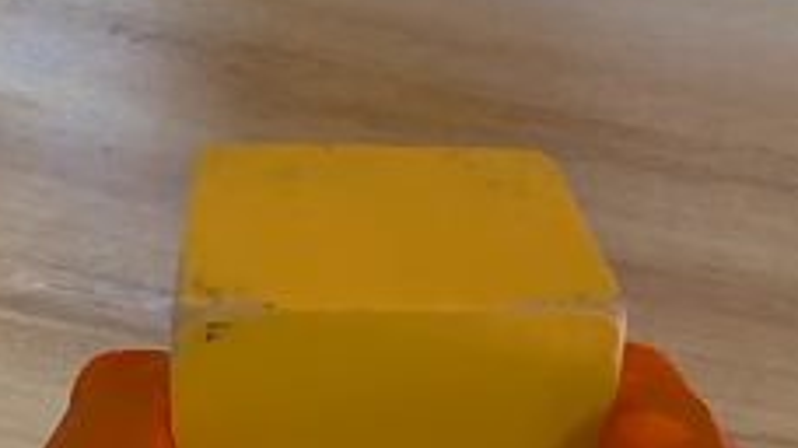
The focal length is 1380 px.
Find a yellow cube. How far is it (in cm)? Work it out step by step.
Position in the image: (400, 313)
Endpoints: (173, 404), (610, 404)
Size in pixels = 610 − 173 = 437 px
Physical size ≈ 4.0 cm
Depth = focal length × physical size / size in pixels = 1380 × 4.0 / 437 = 12.6 cm
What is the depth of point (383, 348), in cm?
12.1
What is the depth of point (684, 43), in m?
0.171
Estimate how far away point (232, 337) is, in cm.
12.0
